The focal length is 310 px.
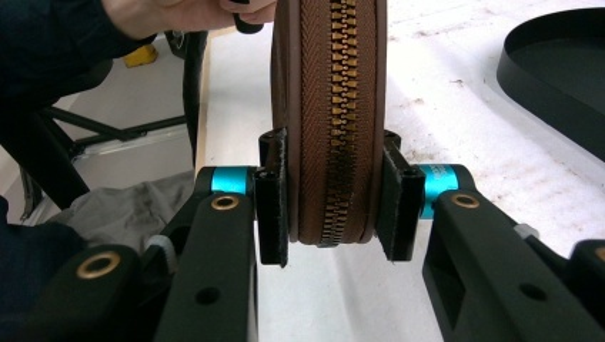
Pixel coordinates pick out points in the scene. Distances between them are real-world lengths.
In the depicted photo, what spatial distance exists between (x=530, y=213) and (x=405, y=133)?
108mm

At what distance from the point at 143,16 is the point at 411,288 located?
31.4cm

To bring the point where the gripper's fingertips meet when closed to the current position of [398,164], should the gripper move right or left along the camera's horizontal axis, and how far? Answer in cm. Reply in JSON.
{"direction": "right", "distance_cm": 1.9}

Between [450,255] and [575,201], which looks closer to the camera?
[450,255]

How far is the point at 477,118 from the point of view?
26.3 cm

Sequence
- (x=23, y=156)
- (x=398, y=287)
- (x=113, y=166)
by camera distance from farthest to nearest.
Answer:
(x=113, y=166)
(x=23, y=156)
(x=398, y=287)

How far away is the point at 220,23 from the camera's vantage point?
0.954 feet

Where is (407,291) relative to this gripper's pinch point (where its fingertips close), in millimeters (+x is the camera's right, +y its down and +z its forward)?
(51, 62, 62)

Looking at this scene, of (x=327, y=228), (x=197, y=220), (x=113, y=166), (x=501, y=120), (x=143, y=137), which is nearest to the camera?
(x=197, y=220)

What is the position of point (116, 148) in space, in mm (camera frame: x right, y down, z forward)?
(-967, -112, 1605)

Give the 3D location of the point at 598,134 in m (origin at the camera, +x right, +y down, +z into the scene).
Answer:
(0.200, -0.024, 0.209)

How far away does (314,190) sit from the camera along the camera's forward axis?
0.316 feet

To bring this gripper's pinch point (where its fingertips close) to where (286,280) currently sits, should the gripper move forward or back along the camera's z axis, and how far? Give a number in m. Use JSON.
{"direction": "forward", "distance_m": 0.080}

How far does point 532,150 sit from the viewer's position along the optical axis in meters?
0.229

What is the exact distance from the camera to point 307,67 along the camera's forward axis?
8.7cm

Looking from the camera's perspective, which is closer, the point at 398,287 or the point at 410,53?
the point at 398,287

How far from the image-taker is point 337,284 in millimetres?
185

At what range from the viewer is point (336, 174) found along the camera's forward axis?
0.095 metres

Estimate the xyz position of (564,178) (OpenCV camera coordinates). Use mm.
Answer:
(177, 6, 207)

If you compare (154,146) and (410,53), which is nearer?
(410,53)

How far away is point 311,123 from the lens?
9.1 cm

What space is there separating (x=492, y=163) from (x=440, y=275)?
18.5cm

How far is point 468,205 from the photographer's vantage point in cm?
7.5

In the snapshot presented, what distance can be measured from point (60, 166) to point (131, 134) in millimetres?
1314

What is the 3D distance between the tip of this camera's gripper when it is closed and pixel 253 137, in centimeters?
20.1

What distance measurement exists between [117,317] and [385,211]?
72 millimetres
